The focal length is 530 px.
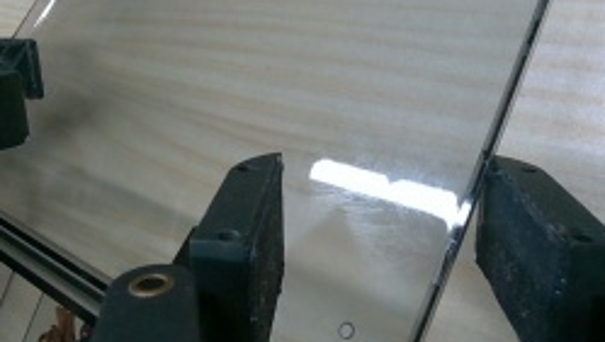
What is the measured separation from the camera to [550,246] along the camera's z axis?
0.229ft

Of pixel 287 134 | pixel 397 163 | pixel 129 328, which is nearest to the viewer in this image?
pixel 129 328

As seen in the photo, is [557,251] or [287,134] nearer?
[557,251]

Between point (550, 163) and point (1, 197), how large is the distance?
227mm

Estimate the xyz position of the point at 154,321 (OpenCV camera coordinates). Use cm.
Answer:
(-1.7, 1.8, 6.3)

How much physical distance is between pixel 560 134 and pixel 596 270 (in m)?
0.066

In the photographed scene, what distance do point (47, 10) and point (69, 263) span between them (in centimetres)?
13.3

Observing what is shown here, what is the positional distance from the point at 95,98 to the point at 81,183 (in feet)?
0.119

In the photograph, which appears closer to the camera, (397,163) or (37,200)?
(397,163)

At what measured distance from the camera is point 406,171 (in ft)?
0.464

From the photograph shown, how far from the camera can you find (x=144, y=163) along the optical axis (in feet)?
0.650

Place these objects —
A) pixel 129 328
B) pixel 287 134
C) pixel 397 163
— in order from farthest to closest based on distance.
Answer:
pixel 287 134, pixel 397 163, pixel 129 328

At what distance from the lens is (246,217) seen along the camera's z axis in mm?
78

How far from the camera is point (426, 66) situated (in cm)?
14.6

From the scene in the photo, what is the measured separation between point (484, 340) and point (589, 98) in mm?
63

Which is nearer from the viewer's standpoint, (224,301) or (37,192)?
(224,301)

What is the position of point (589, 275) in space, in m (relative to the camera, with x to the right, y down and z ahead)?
(0.037, 0.013, 0.066)

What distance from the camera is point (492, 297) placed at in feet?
0.400

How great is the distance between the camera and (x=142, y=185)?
19.6 centimetres

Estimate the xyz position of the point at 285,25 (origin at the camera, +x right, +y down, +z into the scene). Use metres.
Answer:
(-0.005, -0.049, 0.178)

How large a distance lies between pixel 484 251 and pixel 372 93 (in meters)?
0.069

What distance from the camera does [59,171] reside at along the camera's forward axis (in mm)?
224

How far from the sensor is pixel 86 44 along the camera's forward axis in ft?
0.782
